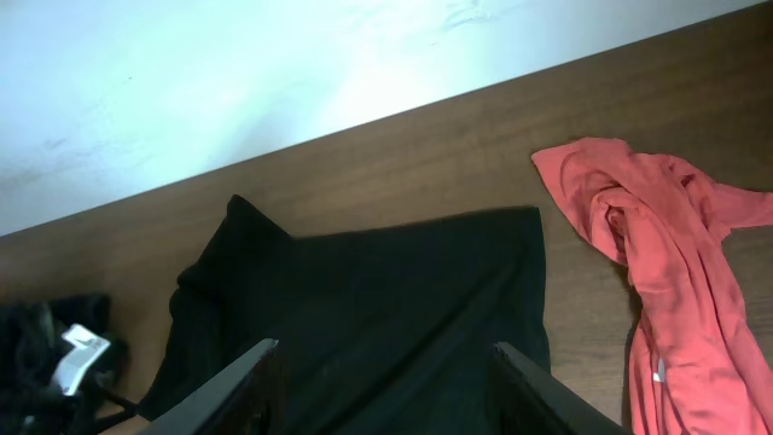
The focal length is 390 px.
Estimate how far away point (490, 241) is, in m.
0.523
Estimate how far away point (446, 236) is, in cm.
54.6
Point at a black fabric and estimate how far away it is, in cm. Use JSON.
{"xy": [388, 303], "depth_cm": 53.0}
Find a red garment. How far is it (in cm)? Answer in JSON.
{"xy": [647, 209], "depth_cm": 43.5}
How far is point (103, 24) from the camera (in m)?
0.467
